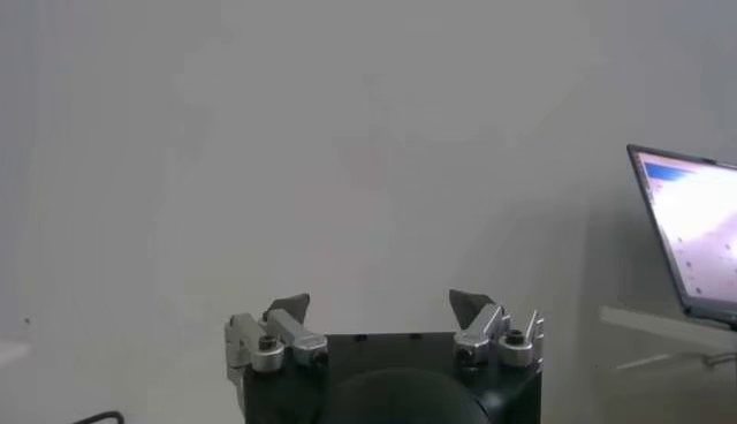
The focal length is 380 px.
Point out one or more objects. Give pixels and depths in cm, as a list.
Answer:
- laptop screen [690, 232]: 53.4 cm

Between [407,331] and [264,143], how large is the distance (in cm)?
33.8

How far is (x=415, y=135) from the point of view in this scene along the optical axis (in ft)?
1.888

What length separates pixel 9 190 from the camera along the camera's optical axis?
455 mm

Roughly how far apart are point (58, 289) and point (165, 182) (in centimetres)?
18.0

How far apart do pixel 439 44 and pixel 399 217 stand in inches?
10.85

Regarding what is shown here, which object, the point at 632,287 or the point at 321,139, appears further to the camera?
the point at 632,287

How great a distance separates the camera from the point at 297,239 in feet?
1.742

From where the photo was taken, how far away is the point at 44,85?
0.465 m

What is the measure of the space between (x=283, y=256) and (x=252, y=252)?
0.137 ft

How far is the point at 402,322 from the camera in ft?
1.832

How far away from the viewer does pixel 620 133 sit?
0.656 m

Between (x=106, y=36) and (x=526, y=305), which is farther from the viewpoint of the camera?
(x=526, y=305)

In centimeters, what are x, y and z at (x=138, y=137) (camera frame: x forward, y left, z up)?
(48.9, 30.2, 10.5)

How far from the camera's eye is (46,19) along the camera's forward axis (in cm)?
46.7

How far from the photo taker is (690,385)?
0.604 meters

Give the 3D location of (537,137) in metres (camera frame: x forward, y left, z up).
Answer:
(0.620, -0.272, 0.133)
